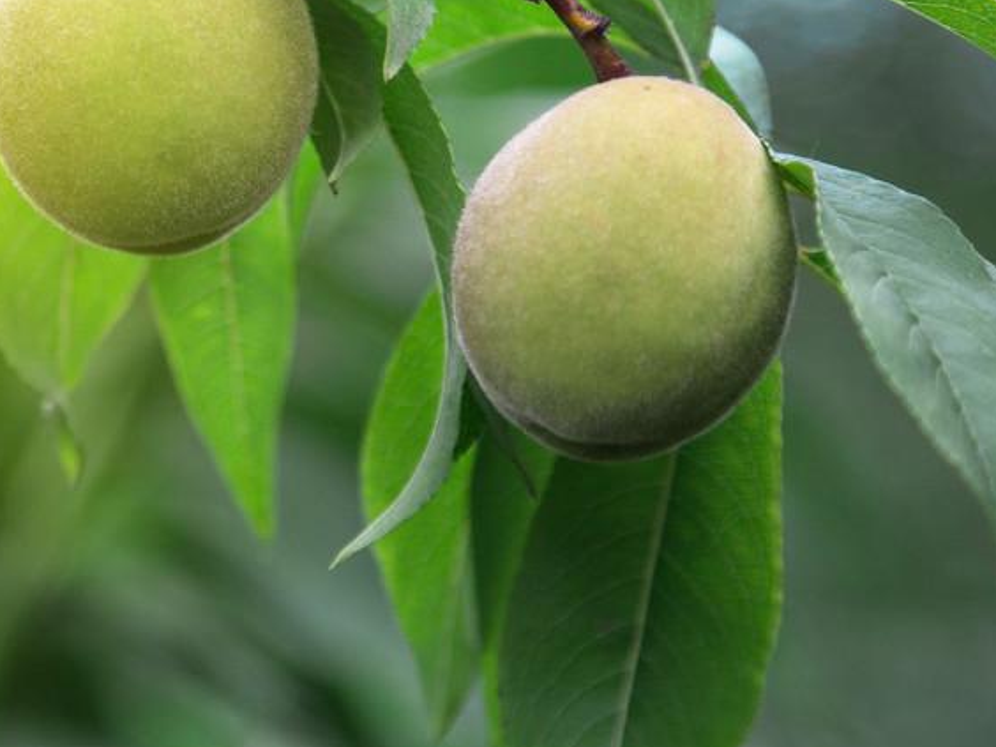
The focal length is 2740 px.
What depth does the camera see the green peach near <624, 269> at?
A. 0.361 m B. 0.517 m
A.
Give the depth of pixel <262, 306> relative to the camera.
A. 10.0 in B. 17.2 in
B.
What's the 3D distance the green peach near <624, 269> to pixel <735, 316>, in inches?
0.6 in
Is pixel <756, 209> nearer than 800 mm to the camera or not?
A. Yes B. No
A.
